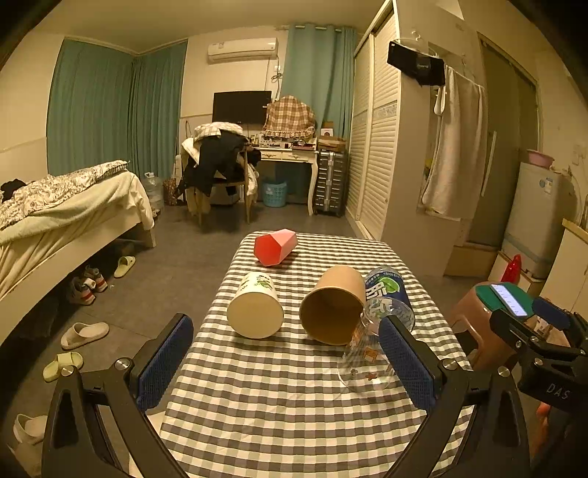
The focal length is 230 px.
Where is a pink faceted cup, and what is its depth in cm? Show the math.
Pixel: (275, 245)
Endpoints: (271, 232), (280, 262)
Span in pixels = √((280 - 271)² + (262 - 232)²) = 31 px
Real span ≈ 6.0 cm
Depth = focal length × real span / span in pixels = 230 × 6.0 / 31 = 44.5 cm
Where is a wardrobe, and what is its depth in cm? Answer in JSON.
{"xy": [382, 147], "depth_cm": 144.1}
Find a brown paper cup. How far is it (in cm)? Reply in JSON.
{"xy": [332, 305], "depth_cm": 32.9}
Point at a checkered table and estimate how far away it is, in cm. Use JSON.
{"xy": [279, 397], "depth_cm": 20.3}
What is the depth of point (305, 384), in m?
0.221
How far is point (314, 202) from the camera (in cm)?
243.6
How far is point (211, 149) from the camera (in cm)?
146.4
